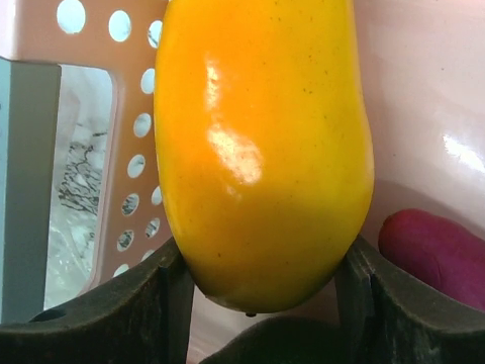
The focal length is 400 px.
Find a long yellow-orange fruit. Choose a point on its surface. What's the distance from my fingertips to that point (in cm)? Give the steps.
Where the fingertips would meet: pixel (267, 235), depth ≈ 14.9 cm
Long yellow-orange fruit: pixel (265, 124), depth ≈ 9.4 cm
Forward = object depth − fingertip depth = 9.4 − 14.9 = -5.5 cm
Right of the fingertips ≈ 0.2 cm
Down from the fingertips ≈ -3.3 cm
Total distance = √(forward² + right² + down²) = √((-5.5)² + 0.2² + (-3.3)²) = 6.4 cm
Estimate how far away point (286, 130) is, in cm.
9.5
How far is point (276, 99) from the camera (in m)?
0.094
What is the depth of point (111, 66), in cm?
11.0
